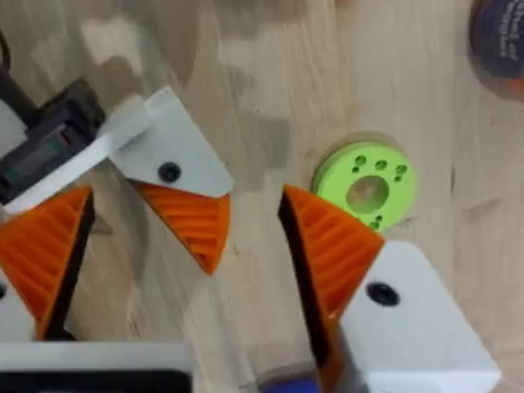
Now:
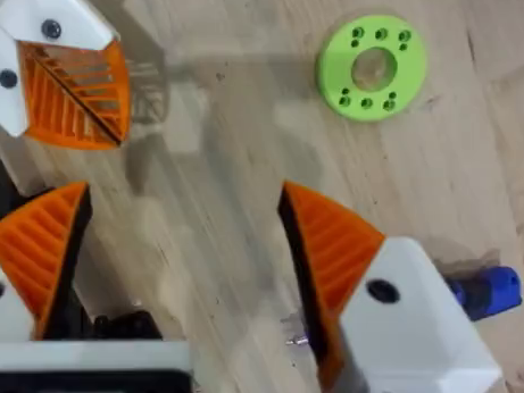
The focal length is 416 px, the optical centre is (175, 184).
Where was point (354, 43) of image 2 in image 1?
[354, 169]
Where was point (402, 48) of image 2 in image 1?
[397, 179]
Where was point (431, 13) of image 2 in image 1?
[426, 145]
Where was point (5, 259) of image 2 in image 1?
on the gripper
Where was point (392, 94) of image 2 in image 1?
[379, 217]
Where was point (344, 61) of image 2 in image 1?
[343, 184]
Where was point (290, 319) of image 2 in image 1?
[247, 385]
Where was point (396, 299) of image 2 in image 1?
on the gripper
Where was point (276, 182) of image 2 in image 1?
[255, 271]
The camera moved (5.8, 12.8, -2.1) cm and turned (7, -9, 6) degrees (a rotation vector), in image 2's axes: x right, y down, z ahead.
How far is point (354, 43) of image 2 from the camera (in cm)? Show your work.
Same point in image 1: (354, 169)
Lens distortion: small
Without the rotation = (354, 169) rotated by (-7, 9, -6) degrees = (438, 197)
Parallax in y = 197 - 43 = 154 px
Pixels from centre = 197 - 184 = 13 px
Depth = (focal length * move down - pixels from centre * move ahead) / parallax = (416 * 12.8 - 13 * (-2.1)) / 154 = (5324.8 - (-27.3)) / 154 = 5352.1 / 154 = 34.8 cm
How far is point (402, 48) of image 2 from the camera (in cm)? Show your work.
Same point in image 1: (397, 179)
Lens distortion: small
Without the rotation = (397, 179) rotated by (-7, 9, -6) degrees = (491, 203)
Parallax in y = 203 - 48 = 155 px
Pixels from centre = 203 - 184 = 19 px
Depth = (focal length * move down - pixels from centre * move ahead) / parallax = (416 * 12.8 - 19 * (-2.1)) / 155 = (5324.8 - (-39.9)) / 155 = 5364.7 / 155 = 34.6 cm
